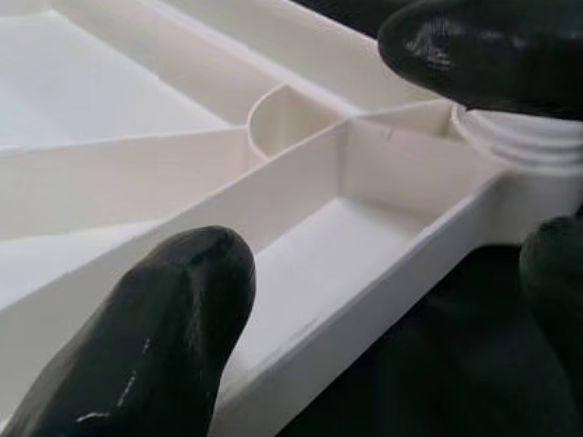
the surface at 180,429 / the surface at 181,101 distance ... 8 inches
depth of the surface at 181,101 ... 10 inches
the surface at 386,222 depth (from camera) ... 7 inches
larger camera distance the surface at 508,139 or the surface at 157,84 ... the surface at 157,84
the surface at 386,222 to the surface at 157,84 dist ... 5 inches
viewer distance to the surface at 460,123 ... 7 inches
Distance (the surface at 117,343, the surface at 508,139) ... 5 inches
